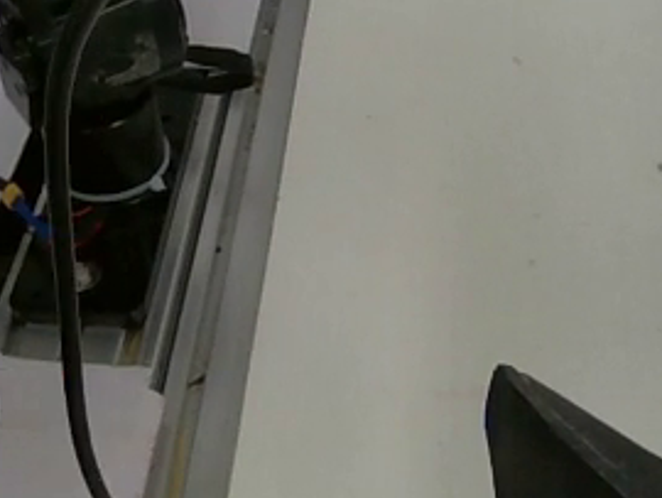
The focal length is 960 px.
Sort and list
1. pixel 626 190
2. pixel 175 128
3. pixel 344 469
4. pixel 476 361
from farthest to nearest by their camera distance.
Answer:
1. pixel 175 128
2. pixel 626 190
3. pixel 476 361
4. pixel 344 469

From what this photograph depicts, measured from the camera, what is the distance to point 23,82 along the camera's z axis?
0.428 metres

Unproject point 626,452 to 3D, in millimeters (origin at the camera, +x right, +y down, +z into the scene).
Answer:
(34, 24, 112)

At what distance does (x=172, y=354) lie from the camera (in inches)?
18.35

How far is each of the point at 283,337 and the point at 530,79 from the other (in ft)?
0.796

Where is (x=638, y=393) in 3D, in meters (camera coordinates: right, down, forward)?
(0.137, 0.065, 0.435)

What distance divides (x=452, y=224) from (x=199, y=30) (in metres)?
0.238

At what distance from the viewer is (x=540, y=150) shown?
1.798 feet

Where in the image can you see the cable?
(87, 447)

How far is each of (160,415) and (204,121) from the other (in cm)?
21.2

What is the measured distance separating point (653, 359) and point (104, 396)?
25.5 centimetres

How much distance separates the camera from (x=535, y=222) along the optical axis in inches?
20.08

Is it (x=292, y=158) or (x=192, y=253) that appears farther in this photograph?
(x=292, y=158)

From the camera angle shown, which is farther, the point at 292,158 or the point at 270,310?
the point at 292,158

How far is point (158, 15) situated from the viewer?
0.435 metres

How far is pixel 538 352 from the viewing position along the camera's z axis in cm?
45.3

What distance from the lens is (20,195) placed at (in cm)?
49.8

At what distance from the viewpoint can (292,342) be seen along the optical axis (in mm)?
460
